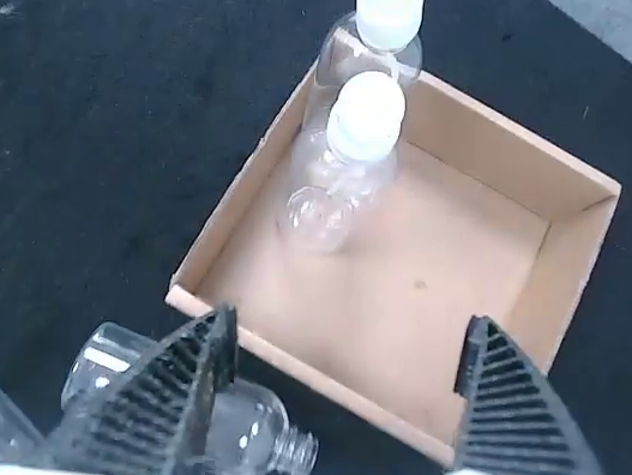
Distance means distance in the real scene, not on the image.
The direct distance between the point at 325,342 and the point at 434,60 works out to 17.1 cm.
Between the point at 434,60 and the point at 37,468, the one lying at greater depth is the point at 434,60.
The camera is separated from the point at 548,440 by 8.7 cm.
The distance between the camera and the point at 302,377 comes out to 21.8 cm.
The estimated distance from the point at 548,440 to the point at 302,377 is 14.0 cm.
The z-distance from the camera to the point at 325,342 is 27.4 cm.
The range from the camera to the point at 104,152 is 27.9 cm.
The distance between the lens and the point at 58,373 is 25.6 cm.
